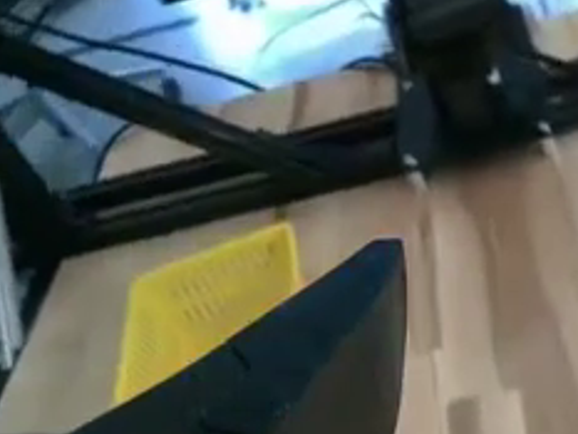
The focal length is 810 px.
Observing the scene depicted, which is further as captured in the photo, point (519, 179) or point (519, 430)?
point (519, 179)

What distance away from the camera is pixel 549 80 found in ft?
2.044

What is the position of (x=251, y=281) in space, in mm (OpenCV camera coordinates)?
(-22, 43, 578)

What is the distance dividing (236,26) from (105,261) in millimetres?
2285

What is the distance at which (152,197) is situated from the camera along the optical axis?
735 mm

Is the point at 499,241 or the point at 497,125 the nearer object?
the point at 499,241

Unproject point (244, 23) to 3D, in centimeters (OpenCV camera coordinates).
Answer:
(-14.8, -67.8, 288.6)

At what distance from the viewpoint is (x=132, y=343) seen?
1.779 feet

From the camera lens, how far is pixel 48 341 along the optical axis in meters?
0.664

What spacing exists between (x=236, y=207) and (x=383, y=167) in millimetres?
124

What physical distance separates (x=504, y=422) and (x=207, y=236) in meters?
0.312

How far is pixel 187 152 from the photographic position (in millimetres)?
762

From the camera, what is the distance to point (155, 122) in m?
0.637

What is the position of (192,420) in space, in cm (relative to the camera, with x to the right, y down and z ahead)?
(-0.7, 1.5, 6.6)

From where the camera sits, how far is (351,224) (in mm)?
623

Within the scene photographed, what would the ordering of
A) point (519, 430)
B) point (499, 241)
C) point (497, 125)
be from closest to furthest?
1. point (519, 430)
2. point (499, 241)
3. point (497, 125)

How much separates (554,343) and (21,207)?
1.427 ft

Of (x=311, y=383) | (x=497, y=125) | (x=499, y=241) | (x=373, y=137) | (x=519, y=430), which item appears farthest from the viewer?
(x=373, y=137)

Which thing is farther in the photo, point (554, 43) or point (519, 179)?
point (554, 43)

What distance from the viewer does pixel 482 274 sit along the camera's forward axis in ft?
1.751

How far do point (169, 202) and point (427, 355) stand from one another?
292 millimetres

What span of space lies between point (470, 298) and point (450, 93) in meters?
0.167

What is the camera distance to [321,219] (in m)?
0.643
